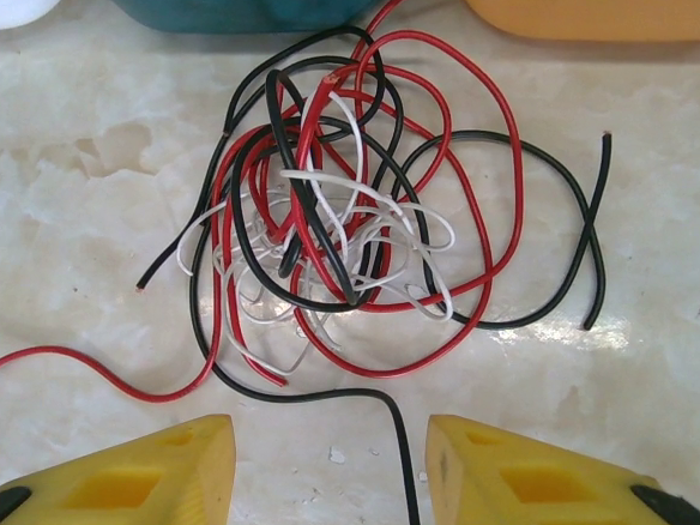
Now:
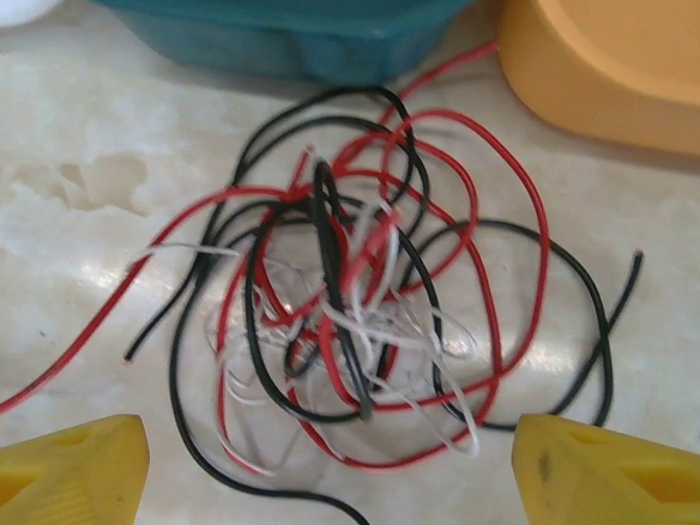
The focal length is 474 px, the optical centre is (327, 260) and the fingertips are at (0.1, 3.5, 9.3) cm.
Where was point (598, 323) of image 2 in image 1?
[582, 213]
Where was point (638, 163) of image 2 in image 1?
[605, 60]
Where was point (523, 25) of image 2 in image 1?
out of view
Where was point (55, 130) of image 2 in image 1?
[70, 110]
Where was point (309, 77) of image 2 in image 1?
[279, 23]
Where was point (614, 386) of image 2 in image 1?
[606, 275]
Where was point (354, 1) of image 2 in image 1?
out of view
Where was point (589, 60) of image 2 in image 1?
out of view
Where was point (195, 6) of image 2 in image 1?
out of view
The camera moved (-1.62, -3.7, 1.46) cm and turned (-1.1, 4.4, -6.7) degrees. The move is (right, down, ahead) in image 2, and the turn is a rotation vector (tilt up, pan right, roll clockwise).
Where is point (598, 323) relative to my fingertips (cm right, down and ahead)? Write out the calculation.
Match in image 1: (582, 213)
Lens distortion: small
Without the rotation = (582, 213) rotated by (1.1, -4.4, 6.7) degrees = (541, 233)
Disparity in y = 233 - 323 = -90 px
Pixels from centre = 233 - 260 = -27 px
Depth = (focal length * move down - pixels from centre * move ahead) / disparity = (474 * (-3.7) - (-27) * 1.46) / (-90) = (-1753.8 - (-39.42)) / (-90) = -1714.38 / (-90) = 19.0 cm
Right of the camera = (x - centre x) * depth / focal length = (598 - 327) * 19.0 / 474 = 10.9 cm
Down from the camera = (y - centre y) * depth / focal length = (323 - 260) * 19.0 / 474 = 2.5 cm
Offset = (right, down, depth) - fingertips = (10.9, 2.5, 19.0) - (0.1, 3.5, 9.3) = (10.8, -1.0, 9.7) cm
Would the fingertips close on that exact spot? no
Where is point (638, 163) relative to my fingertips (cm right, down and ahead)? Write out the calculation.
Match in image 1: (605, 60)
Lens distortion: small
Without the rotation = (605, 60) rotated by (1.1, -4.4, 6.7) degrees = (581, 89)
Disparity in y = 89 - 163 = -74 px
Pixels from centre = 89 - 260 = -171 px
Depth = (focal length * move down - pixels from centre * move ahead) / disparity = (474 * (-3.7) - (-171) * 1.46) / (-74) = (-1753.8 - (-249.66)) / (-74) = -1504.14 / (-74) = 20.3 cm
Right of the camera ~ 13.5 cm
Down from the camera ~ -4.2 cm
Offset = (right, down, depth) - fingertips = (13.5, -4.2, 20.3) - (0.1, 3.5, 9.3) = (13.4, -7.7, 11.0) cm
Would the fingertips close on that exact spot? no
